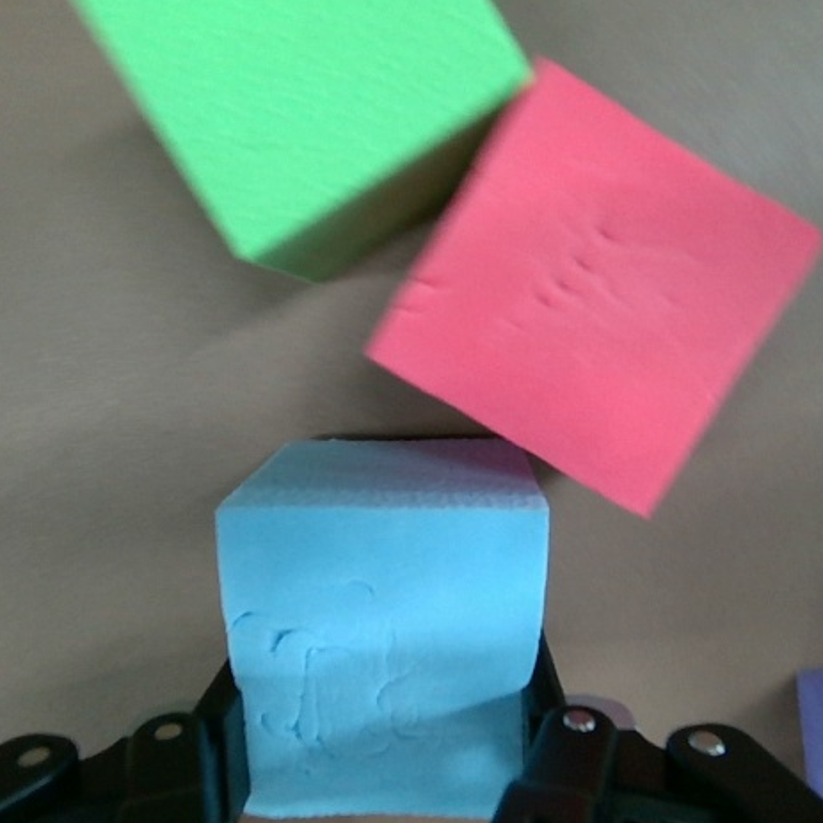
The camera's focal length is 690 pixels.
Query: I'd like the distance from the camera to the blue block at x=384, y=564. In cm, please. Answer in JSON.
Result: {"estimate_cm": 12.0}
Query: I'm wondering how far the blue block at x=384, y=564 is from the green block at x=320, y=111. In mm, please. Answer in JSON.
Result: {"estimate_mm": 80}
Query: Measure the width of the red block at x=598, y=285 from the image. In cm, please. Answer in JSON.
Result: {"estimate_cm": 6.0}
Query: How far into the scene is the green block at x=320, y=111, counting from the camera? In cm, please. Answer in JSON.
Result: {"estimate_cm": 11.9}
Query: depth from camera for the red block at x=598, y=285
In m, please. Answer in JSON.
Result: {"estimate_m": 0.124}
